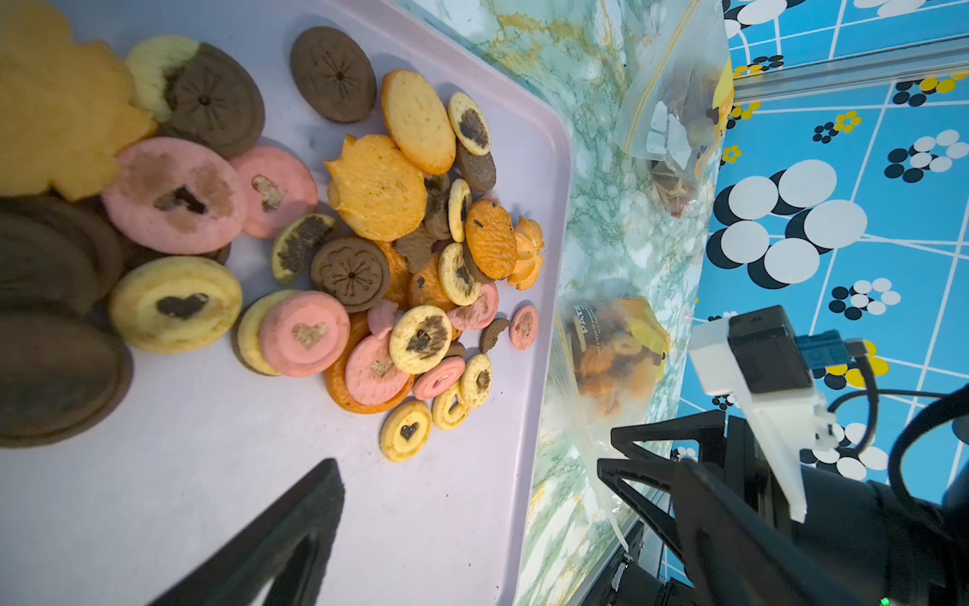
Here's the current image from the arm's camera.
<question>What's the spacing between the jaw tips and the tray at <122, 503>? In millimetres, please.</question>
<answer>125 millimetres from the fingertips.</answer>
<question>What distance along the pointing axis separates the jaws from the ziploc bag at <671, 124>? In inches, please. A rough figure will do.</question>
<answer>The ziploc bag at <671, 124> is 13 inches ahead.</answer>
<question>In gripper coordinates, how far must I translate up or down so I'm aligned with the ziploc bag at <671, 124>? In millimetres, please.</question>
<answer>Move the gripper 67 millimetres up.</answer>
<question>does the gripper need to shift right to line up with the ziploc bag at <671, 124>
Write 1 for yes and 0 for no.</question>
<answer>1</answer>
